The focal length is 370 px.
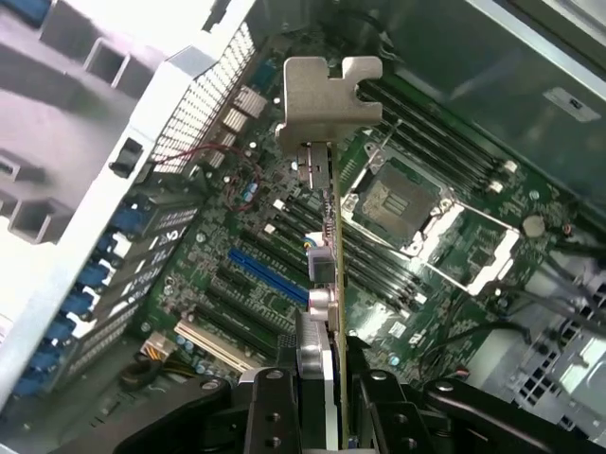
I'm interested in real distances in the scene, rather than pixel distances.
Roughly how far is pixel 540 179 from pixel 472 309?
13.1cm

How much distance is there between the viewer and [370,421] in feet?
0.278

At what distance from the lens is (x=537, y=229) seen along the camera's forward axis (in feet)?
1.073

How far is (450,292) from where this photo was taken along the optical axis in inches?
13.32

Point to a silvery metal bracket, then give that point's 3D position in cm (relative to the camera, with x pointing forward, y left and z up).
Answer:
(328, 94), at (10.5, -0.7, 3.9)

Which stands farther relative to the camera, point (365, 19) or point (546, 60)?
point (365, 19)

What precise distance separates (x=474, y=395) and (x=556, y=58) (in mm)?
166

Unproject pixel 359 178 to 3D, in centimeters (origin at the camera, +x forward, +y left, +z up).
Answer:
(32.5, -5.0, 4.6)

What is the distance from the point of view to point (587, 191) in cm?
30.3

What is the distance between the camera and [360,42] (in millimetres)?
304

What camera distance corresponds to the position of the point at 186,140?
26.1 cm

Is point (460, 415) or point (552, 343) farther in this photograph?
point (552, 343)

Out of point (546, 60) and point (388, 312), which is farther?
point (388, 312)

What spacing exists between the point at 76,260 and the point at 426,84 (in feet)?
0.932

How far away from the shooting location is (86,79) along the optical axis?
33.5cm

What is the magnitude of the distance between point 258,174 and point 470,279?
21.2 cm

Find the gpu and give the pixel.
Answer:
(322, 266)

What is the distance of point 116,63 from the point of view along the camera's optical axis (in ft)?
1.012

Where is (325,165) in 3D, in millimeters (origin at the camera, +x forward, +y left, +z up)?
(121, -7, 21)

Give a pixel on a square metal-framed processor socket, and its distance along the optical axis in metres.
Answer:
[393,203], 0.329 metres
